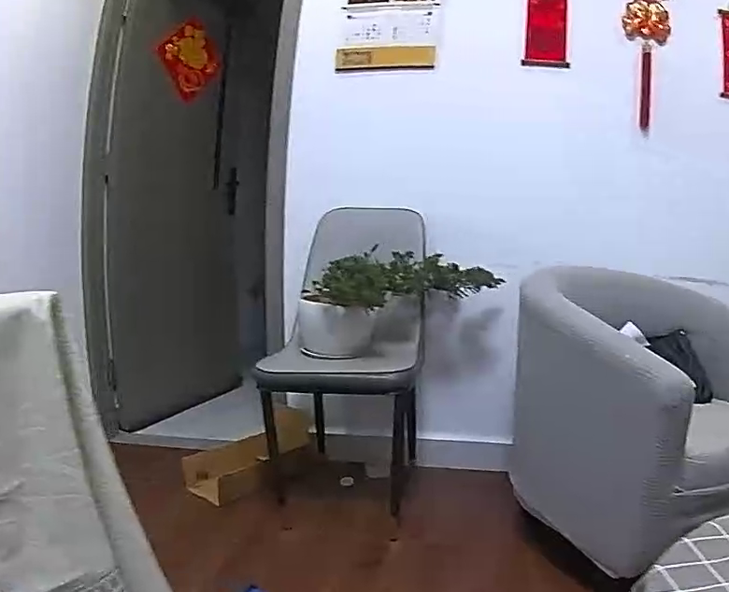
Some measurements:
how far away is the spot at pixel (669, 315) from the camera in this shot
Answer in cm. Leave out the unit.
146.9

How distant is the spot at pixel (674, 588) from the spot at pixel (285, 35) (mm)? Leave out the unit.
1909

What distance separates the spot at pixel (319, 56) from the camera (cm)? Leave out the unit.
177.9

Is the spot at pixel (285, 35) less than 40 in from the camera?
no

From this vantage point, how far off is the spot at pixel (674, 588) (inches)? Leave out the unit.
12.4

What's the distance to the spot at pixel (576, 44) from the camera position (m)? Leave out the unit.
1.578

